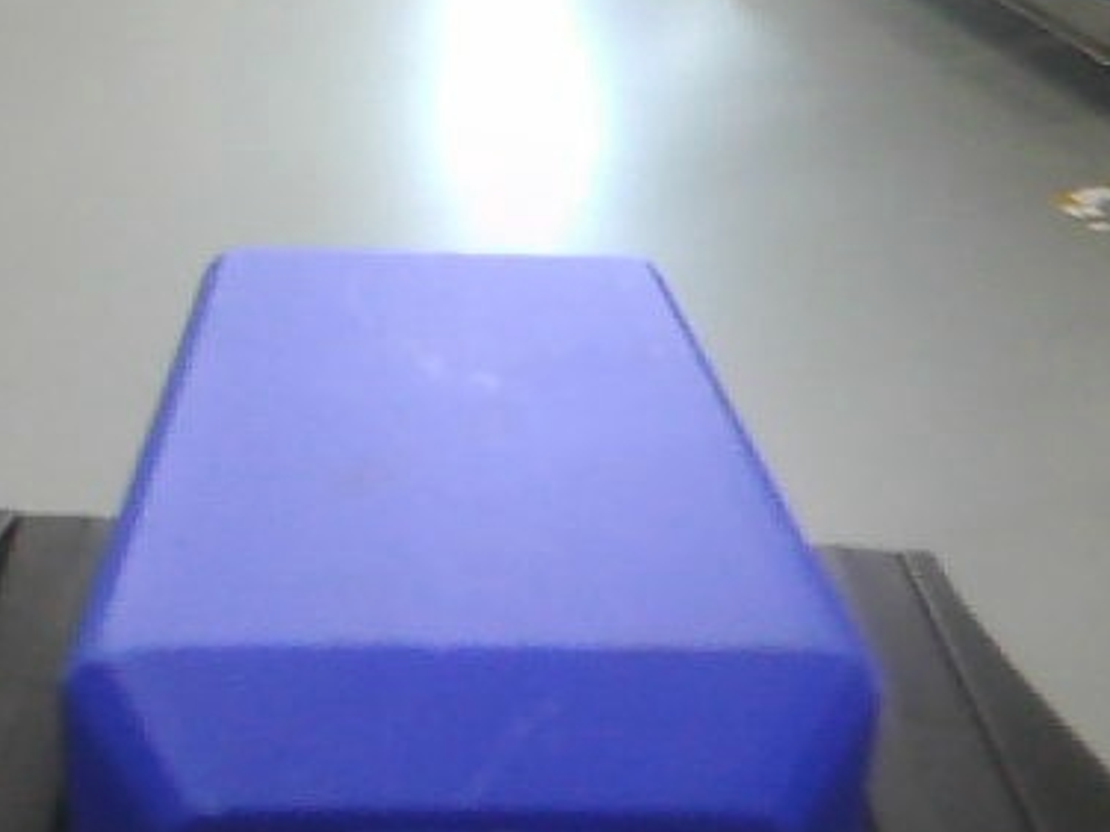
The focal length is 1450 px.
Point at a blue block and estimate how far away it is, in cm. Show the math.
Pixel: (473, 694)
Edges: (69, 672), (872, 672)
Apparent span = 872 - 69 = 803 px
Actual span ~ 4.4 cm
Depth = focal length * actual span / apparent span = 1450 * 4.4 / 803 = 7.9 cm
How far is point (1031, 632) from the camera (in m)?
1.408
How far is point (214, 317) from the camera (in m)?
0.115
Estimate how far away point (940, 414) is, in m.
1.685
